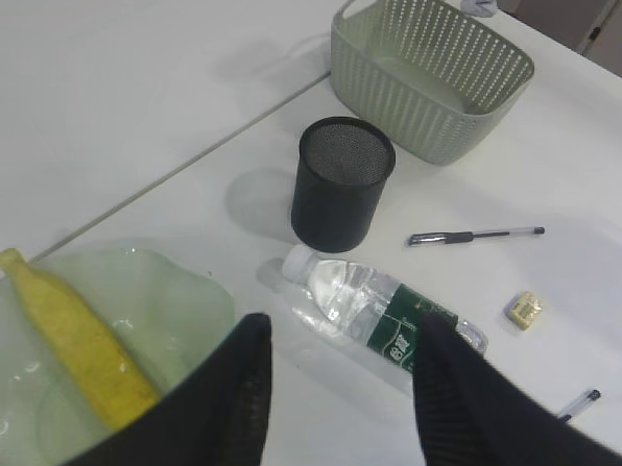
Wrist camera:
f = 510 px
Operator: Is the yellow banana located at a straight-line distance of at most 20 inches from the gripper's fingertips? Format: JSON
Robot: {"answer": true}
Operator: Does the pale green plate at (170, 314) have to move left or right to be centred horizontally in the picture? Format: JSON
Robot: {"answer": "right"}
